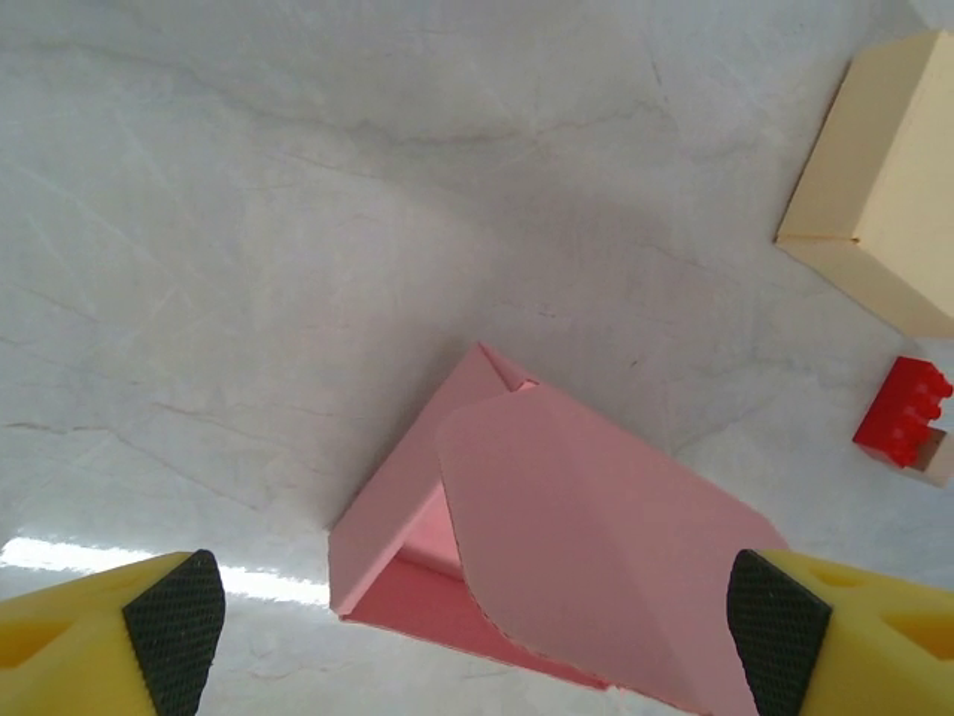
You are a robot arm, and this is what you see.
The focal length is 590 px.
[request] Tell me the along-axis distance from the gripper's tips to the pink paper box near <574, 563>.
[reply] Approximately 2.9 cm.
[request] In the gripper's own coordinates, how far up or down is the tan box near <869, 220> from its approach axis?
[reply] Looks like 1.3 cm up.
[request] What forward advance puts the fingertips level with the tan box near <869, 220>?
[reply] Around 20.2 cm to go.
[request] left or right for the tan box near <869, 220>
[reply] For the tan box near <869, 220>, it's right.
[request] Estimate how far the pink paper box near <574, 563> sits to the left or right of the gripper tips.
[reply] It's 2.3 cm right.
